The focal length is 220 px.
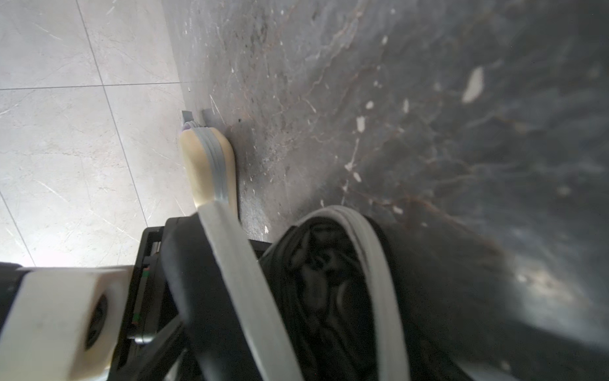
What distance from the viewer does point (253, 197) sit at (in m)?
0.238

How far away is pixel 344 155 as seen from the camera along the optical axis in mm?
100

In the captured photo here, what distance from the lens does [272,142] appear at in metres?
0.161

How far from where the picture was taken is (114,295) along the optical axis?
114 mm

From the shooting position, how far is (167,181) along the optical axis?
0.648 metres

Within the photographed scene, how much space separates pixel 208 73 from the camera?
0.274 meters

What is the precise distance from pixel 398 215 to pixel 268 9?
0.124m

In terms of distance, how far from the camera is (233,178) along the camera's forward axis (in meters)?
0.251

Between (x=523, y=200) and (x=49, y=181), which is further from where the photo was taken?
(x=49, y=181)

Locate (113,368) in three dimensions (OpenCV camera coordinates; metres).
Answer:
(-0.097, 0.084, 0.107)

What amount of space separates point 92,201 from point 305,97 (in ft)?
2.381

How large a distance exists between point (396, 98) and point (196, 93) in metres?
0.405

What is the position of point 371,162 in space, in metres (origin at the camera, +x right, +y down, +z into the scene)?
(0.026, -0.010, 0.088)

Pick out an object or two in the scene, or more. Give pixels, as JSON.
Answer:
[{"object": "black umbrella", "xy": [324, 299]}]

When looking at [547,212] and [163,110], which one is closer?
[547,212]

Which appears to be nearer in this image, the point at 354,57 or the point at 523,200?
the point at 523,200

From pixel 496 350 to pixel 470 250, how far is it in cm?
2.8

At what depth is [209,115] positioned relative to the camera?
33.1 cm
